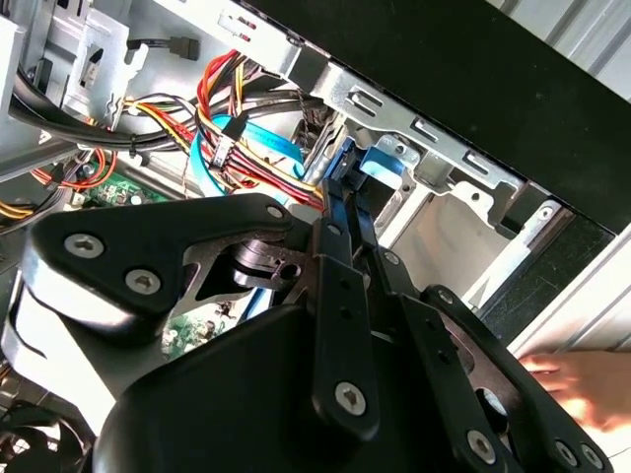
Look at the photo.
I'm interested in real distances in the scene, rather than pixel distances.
Input: What distance is there between the point at <323, 374> and the point at <22, 318>?
Output: ~2.3 inches
Input: Which has more distance from the camera: the point at <22, 318> or the point at <607, 114>?
Output: the point at <607, 114>
Input: What is the Euclidean distance between the point at <607, 114> and the point at <15, 160>?
Output: ~11.0 inches
Input: Along the viewing direction, how far away is the point at <583, 75>?
Output: ~4.6 inches
Input: The point at <392, 344> — depth?
Output: ~3.7 inches
Input: What's the depth to the point at <15, 160>?
Output: ~8.6 inches
Input: Depth comparison between the point at <278, 48> and the point at <323, 374>: which is farther?
Output: the point at <278, 48>
Input: How far would I have to move to get from the point at <278, 48> to the point at <392, 344> in a straight line?
Output: ~3.7 inches
